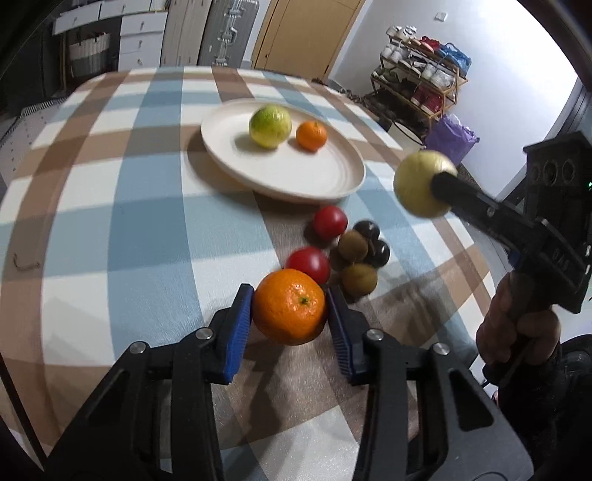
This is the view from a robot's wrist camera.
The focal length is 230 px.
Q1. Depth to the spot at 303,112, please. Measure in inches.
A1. ~15.1 in.

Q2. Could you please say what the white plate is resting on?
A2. The checked tablecloth

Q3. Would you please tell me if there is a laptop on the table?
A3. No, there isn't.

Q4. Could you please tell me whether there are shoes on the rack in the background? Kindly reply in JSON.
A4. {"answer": "yes"}

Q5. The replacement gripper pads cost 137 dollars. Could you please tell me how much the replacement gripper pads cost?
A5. 137 dollars

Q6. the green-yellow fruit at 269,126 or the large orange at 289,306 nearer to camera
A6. The large orange.

